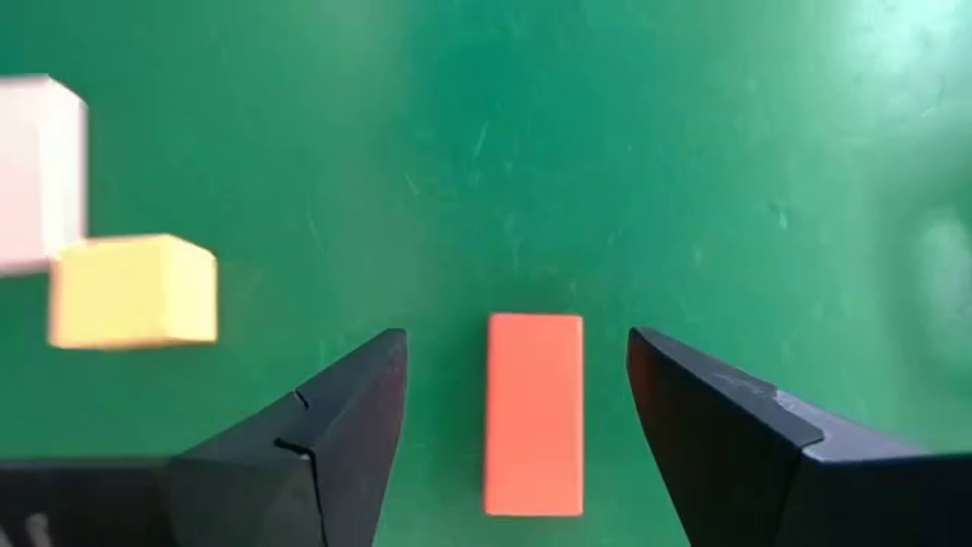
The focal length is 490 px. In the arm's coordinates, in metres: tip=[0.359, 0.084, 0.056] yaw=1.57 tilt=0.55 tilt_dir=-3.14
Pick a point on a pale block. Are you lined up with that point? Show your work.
Pale block: at (37, 172)
Going straight down, the gripper lands at: (517, 354)
Error right in the picture ≈ -0.152 m
Error up in the picture ≈ 0.055 m
Picture right, in the arm's axes = (cos(yaw), sin(yaw)) = (cos(1.57), sin(1.57)) = (0.001, 1.000)
Picture up, in the arm's axes = (-sin(yaw), cos(yaw)) = (-1.000, 0.001)
Move = error right · picture right + error up · picture up = -0.152 · (0.001, 1.000) + 0.055 · (-1.000, 0.001) = (-0.055, -0.152) m
Goal = tip + move = (0.359, 0.084) + (-0.055, -0.152) = (0.304, -0.068) m
Distance to move = √((-0.055)² + (-0.152)²) = 0.162 m
Lined up (within 0.02 m)? 0.162 ≥ 0.02, so no
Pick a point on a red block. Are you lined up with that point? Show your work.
Red block: at (535, 411)
Going straight down, the gripper lands at: (517, 354)
Error right in the picture ≈ 0.006 m
Error up in the picture ≈ -0.017 m
Picture right, in the arm's axes = (cos(yaw), sin(yaw)) = (cos(1.57), sin(1.57)) = (0.001, 1.000)
Picture up, in the arm's axes = (-sin(yaw), cos(yaw)) = (-1.000, 0.001)
Move = error right · picture right + error up · picture up = 0.006 · (0.001, 1.000) + (-0.017) · (-1.000, 0.001) = (0.017, 0.006) m
Goal = tip + move = (0.359, 0.084) + (0.017, 0.006) = (0.376, 0.090) m
Distance to move = √(0.017² + 0.006²) = 0.018 m
Lined up (within 0.02 m)? 0.018 < 0.02, so yes
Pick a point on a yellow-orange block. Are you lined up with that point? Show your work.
Yellow-orange block: at (132, 292)
Going straight down, the gripper lands at: (517, 354)
Error right in the picture ≈ -0.108 m
Error up in the picture ≈ 0.016 m
Picture right, in the arm's axes = (cos(yaw), sin(yaw)) = (cos(1.57), sin(1.57)) = (0.001, 1.000)
Picture up, in the arm's axes = (-sin(yaw), cos(yaw)) = (-1.000, 0.001)
Move = error right · picture right + error up · picture up = -0.108 · (0.001, 1.000) + 0.016 · (-1.000, 0.001) = (-0.016, -0.108) m
Goal = tip + move = (0.359, 0.084) + (-0.016, -0.108) = (0.343, -0.024) m
Distance to move = √((-0.016)² + (-0.108)²) = 0.109 m
Lined up (within 0.02 m)? 0.109 ≥ 0.02, so no
